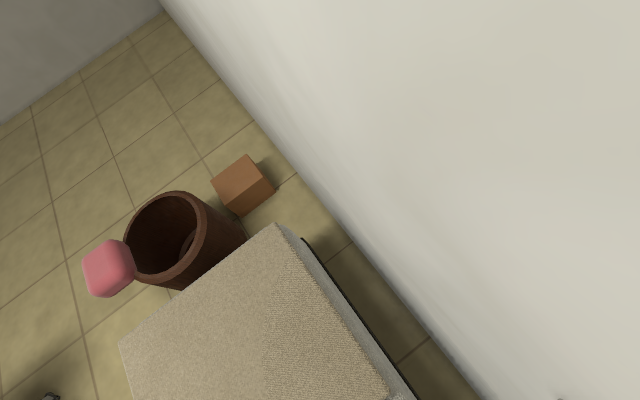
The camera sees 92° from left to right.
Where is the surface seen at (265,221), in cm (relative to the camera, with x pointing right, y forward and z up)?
(-33.9, 193.2, -13.4)

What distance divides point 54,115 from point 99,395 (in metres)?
2.607

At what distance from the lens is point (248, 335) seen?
1.064m

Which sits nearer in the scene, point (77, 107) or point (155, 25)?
point (77, 107)

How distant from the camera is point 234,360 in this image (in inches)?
41.06

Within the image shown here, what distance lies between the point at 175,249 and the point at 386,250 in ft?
5.147

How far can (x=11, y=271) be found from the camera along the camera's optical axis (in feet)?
7.550

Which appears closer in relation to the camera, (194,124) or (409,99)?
(409,99)

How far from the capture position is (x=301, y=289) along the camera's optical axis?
1.082 meters

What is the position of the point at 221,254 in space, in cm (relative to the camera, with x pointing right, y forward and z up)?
(-50.8, 160.0, -28.1)

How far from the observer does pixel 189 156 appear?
231.3 cm

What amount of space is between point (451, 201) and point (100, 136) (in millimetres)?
3185

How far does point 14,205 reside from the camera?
2590mm

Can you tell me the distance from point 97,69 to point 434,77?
3.921 m

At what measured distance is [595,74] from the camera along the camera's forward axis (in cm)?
9.2

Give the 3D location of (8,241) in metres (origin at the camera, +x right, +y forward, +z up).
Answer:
(-2.446, 2.436, -0.326)

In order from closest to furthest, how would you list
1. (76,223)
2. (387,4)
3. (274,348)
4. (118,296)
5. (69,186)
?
(387,4) < (274,348) < (118,296) < (76,223) < (69,186)

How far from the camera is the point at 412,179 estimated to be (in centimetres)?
28.2

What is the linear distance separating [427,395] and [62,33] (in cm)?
406.8

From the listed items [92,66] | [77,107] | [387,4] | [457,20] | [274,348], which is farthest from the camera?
[92,66]

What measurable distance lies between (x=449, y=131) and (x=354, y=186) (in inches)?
15.04

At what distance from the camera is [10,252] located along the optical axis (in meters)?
2.383

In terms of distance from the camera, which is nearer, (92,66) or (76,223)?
(76,223)
